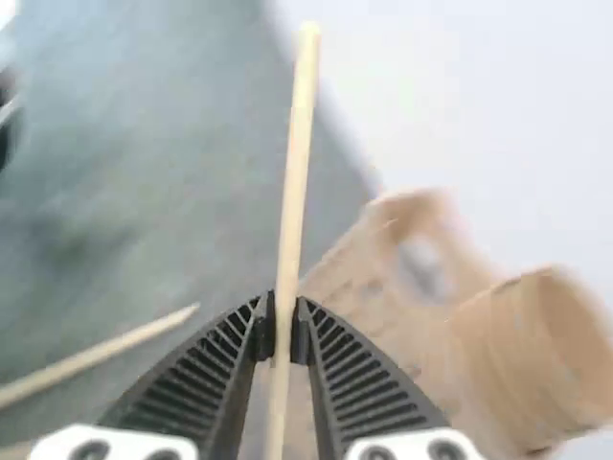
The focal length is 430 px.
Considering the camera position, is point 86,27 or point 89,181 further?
point 86,27

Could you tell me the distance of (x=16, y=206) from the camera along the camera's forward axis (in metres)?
0.30

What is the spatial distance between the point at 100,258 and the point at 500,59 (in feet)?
1.33

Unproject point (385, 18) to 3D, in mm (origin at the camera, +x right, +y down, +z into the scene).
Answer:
(82, -250, 513)

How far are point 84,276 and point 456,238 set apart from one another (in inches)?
10.08

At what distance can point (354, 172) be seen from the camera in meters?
0.55

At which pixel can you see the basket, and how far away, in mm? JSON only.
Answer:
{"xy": [401, 259], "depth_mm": 505}

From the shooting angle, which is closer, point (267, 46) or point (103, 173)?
point (103, 173)

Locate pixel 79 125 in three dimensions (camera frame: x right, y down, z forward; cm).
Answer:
(-19.8, -8.9, 36.5)

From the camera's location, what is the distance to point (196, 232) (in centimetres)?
37.1

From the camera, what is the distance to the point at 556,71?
0.40 m

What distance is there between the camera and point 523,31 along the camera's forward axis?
1.353 feet

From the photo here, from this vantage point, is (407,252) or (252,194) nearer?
(252,194)

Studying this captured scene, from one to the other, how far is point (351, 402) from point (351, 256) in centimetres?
16.4

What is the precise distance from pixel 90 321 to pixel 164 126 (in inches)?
8.06

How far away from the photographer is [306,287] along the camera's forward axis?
0.29m

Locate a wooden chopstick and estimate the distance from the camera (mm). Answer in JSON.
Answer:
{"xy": [298, 143], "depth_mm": 126}

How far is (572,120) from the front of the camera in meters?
0.40

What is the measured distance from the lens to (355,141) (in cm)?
57.3
